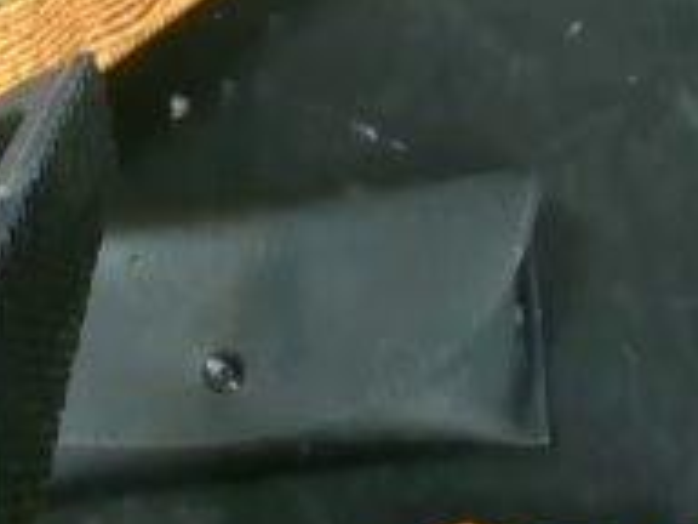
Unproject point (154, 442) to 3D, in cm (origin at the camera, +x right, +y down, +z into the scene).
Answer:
(-4.5, 4.1, 28.9)

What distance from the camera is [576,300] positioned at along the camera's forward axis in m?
0.33

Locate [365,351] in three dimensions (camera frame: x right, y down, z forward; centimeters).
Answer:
(0.5, 2.1, 29.3)

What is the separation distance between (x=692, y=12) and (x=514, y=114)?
2.85 inches

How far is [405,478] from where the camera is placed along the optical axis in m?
0.31

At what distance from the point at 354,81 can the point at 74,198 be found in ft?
0.79

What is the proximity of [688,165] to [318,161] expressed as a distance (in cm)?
11.1

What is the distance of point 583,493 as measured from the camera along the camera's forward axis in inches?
12.25

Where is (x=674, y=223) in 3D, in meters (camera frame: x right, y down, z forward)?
(0.096, -0.011, 0.339)

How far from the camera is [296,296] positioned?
29.2 centimetres

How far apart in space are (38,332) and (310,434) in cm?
18.9

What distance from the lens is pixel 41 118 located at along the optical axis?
0.11m

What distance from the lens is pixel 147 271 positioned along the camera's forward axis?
29.2cm

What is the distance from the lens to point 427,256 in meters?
0.30

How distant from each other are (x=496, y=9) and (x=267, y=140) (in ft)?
0.28

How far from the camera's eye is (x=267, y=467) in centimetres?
30.6

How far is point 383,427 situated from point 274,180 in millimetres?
83

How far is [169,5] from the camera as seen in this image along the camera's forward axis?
35.3 centimetres
